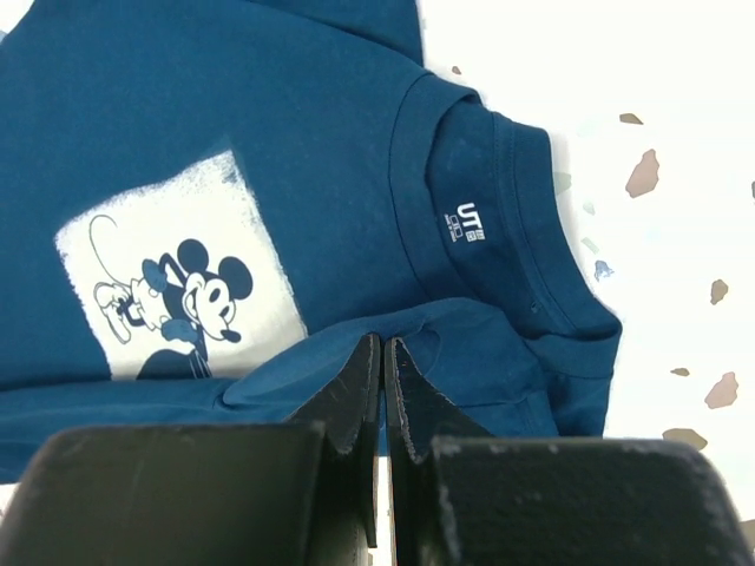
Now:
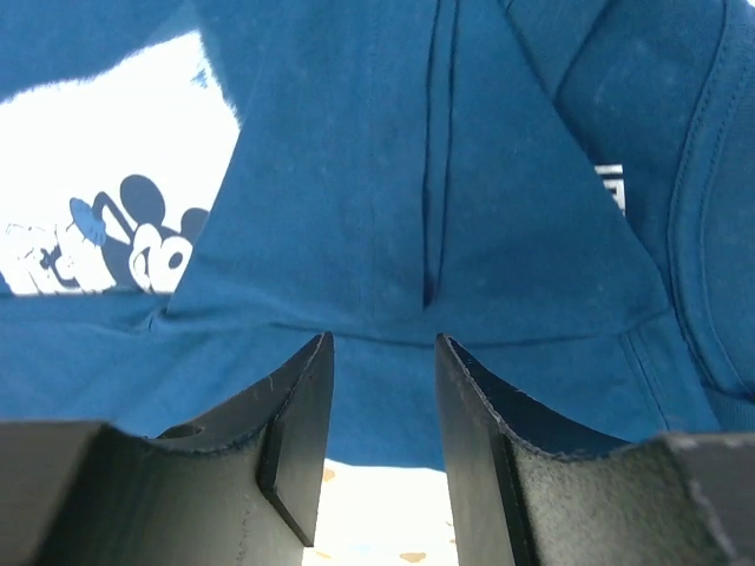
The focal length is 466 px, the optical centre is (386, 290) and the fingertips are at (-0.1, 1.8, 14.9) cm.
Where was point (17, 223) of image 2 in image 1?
[104, 281]
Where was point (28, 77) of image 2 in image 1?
[122, 185]
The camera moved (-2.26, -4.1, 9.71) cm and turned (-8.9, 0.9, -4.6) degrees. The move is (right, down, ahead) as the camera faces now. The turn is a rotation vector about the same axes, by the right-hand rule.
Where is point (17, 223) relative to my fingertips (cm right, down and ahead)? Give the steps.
Match in image 1: (104, 281)
Lens distortion: small
Corrected for the turn = (104, 281) rotated by (8.9, -0.9, 4.6) degrees = (93, 184)
Disparity in x = 93 - 17 = 76 px
Pixels from centre = 93 - 386 = -293 px
Depth = (focal length * move right - pixels from centre * move ahead) / disparity = (466 * (-2.26) - (-293) * 9.71) / 76 = (-1053.16 - (-2845.03)) / 76 = 1791.87 / 76 = 23.6 cm
Right of the camera: about -19.0 cm
Down from the camera: about -3.5 cm
Offset = (right, down, depth) - fingertips = (-19.0, -3.5, 23.6) - (-0.1, 1.8, 14.9) = (-18.9, -5.3, 8.7) cm
Between the fingers? no
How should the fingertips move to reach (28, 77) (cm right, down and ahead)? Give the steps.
Match in image 1: (122, 185)
Lens distortion: small
Corrected for the turn = (122, 185) rotated by (8.9, -0.9, 4.6) degrees = (111, 81)
Disparity in x = 111 - 28 = 83 px
Pixels from centre = 111 - 386 = -275 px
Depth = (focal length * move right - pixels from centre * move ahead) / disparity = (466 * (-2.26) - (-275) * 9.71) / 83 = (-1053.16 - (-2670.25)) / 83 = 1617.09 / 83 = 19.5 cm
Right of the camera: about -15.2 cm
Down from the camera: about -9.1 cm
Offset = (right, down, depth) - fingertips = (-15.2, -9.1, 19.5) - (-0.1, 1.8, 14.9) = (-15.1, -10.9, 4.6) cm
Between the fingers? no
